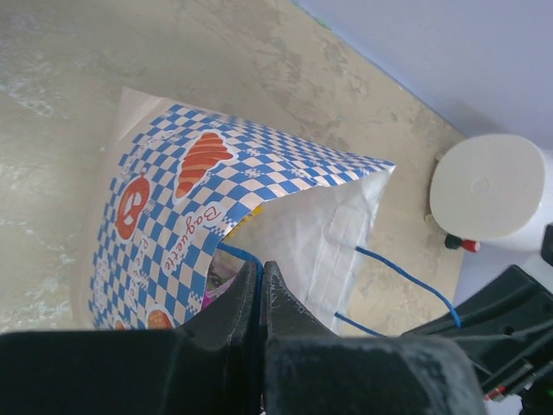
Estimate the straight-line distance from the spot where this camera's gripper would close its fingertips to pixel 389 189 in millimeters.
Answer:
652

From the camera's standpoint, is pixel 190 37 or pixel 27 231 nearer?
pixel 27 231

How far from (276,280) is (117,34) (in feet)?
1.550

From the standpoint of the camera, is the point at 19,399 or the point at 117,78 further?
the point at 117,78

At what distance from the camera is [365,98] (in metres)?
0.689

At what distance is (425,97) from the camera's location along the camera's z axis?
775mm

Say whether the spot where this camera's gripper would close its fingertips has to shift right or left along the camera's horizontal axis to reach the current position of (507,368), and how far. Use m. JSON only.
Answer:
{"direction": "right", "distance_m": 0.189}

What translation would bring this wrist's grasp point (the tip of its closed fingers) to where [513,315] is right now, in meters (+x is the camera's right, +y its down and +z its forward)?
(0.192, 0.058, 0.114)

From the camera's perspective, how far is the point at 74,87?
0.425m

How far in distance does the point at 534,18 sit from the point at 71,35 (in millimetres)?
656

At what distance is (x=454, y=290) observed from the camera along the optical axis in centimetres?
92.4

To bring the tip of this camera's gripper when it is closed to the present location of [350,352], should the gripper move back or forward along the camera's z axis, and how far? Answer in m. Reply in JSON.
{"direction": "back", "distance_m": 0.116}

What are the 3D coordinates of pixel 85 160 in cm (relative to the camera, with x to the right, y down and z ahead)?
(-25.7, -6.6, 43.8)

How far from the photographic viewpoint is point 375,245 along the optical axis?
739 mm

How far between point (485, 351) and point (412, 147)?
59.0 centimetres

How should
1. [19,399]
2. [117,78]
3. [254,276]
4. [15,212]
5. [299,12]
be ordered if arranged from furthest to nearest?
1. [299,12]
2. [117,78]
3. [15,212]
4. [254,276]
5. [19,399]

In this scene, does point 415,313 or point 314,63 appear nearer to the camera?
point 314,63

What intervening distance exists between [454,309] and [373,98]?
528mm

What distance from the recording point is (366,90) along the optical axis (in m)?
0.690

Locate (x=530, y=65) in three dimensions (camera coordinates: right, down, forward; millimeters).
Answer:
(449, -260, 596)

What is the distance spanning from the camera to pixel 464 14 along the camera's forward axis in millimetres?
528

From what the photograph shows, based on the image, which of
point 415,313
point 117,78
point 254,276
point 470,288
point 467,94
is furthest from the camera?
point 470,288

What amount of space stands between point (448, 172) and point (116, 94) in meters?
0.690

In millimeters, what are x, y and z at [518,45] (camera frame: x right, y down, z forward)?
(401, -278, 560)

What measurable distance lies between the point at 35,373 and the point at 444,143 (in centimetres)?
93.9

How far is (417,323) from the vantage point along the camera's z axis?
2.768 ft

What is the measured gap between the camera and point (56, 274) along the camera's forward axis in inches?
16.99
